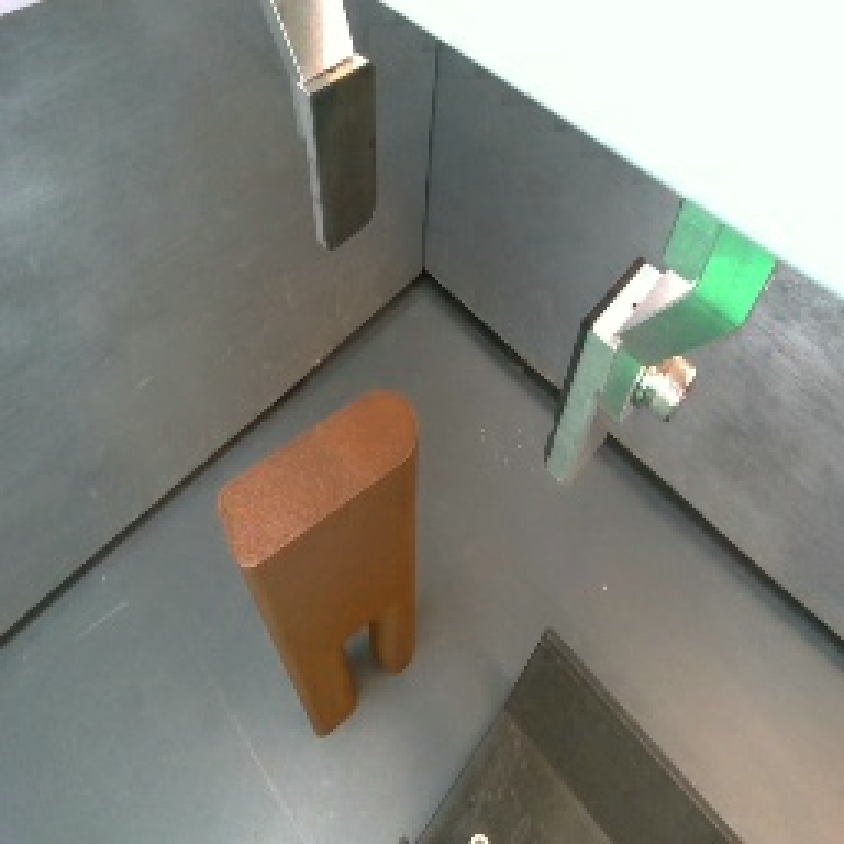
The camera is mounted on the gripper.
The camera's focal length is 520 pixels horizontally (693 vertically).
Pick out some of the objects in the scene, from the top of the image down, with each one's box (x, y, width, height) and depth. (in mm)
brown wooden block: [218, 392, 201, 343]; 158 mm
black metal tray: [419, 630, 319, 214]; 247 mm

